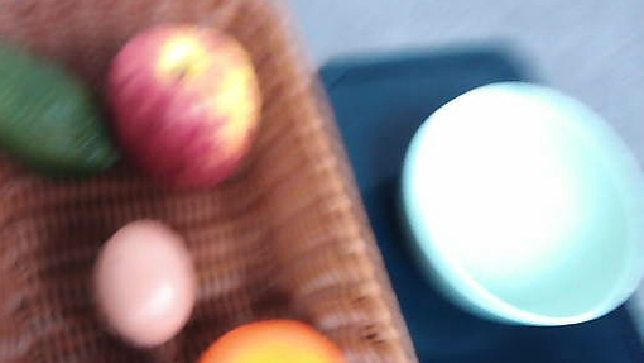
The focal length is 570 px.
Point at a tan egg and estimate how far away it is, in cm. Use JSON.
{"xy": [144, 267], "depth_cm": 26.0}
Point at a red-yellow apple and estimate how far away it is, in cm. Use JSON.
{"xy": [183, 81], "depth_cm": 25.8}
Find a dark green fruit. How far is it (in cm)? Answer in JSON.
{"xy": [20, 103], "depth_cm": 25.6}
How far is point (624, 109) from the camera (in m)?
0.424
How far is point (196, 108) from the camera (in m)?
0.258
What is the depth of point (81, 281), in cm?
29.4
